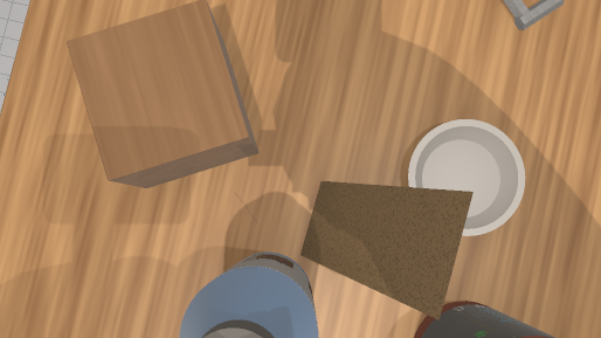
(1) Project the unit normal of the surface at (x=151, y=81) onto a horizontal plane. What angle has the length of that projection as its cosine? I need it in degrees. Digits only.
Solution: 90
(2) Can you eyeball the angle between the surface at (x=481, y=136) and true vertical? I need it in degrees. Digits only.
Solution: 33
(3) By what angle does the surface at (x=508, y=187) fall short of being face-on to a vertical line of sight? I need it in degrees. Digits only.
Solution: 57
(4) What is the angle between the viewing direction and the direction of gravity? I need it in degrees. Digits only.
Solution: 6
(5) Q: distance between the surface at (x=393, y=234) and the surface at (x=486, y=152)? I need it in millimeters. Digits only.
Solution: 125
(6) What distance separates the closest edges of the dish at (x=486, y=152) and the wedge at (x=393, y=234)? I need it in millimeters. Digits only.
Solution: 5
